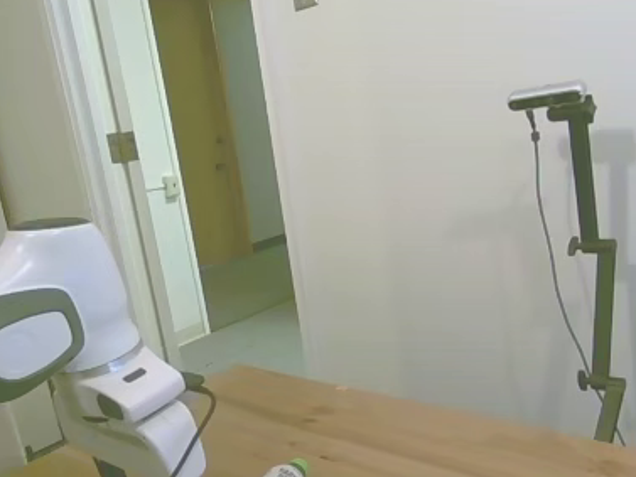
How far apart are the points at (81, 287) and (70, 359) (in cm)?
6.4
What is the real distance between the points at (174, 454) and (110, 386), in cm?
8.3
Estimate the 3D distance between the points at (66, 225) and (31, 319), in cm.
9.3
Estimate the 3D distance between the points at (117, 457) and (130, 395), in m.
0.11
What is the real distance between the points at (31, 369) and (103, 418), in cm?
11.5
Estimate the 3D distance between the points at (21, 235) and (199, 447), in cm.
24.5
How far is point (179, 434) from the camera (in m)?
0.60
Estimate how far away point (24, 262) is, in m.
0.55
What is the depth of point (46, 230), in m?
0.57
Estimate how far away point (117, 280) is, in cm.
61.2
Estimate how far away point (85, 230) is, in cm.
58.9
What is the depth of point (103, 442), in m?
0.67
